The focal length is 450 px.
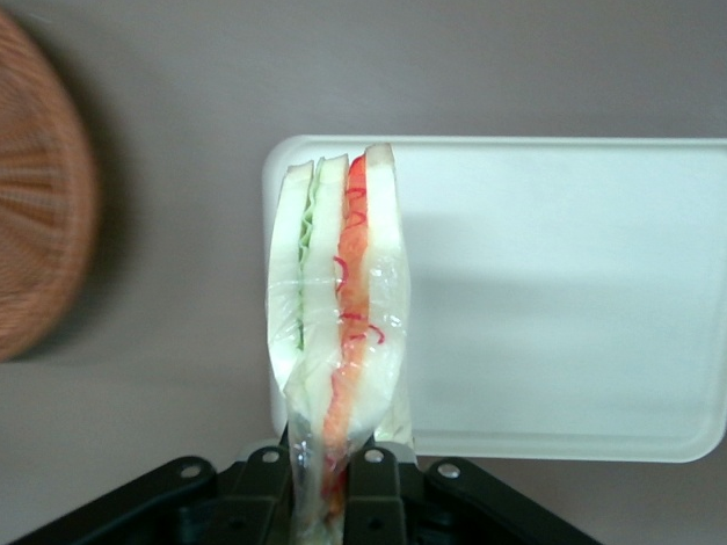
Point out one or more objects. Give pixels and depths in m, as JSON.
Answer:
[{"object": "sandwich", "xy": [340, 329], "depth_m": 0.135}]

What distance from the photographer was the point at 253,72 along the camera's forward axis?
34.4 cm

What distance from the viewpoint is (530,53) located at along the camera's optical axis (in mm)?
331

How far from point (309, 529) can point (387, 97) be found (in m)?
0.304

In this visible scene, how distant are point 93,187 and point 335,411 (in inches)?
11.02

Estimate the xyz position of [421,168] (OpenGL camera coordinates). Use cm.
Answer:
(4.5, 8.0, -34.9)

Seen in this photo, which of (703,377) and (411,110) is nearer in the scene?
(411,110)

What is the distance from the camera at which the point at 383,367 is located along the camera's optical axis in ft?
0.429

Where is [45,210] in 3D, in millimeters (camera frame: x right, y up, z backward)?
(-252, 49, -359)

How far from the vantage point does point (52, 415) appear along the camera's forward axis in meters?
0.409

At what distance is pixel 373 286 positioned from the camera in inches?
5.45

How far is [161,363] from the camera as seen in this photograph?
1.290 ft

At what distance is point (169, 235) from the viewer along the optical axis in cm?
37.0

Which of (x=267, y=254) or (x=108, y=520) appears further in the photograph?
(x=267, y=254)

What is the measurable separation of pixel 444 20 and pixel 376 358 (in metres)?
0.295

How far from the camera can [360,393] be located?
0.128 m

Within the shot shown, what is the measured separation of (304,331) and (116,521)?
0.211 ft

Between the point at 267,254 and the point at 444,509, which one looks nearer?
the point at 444,509
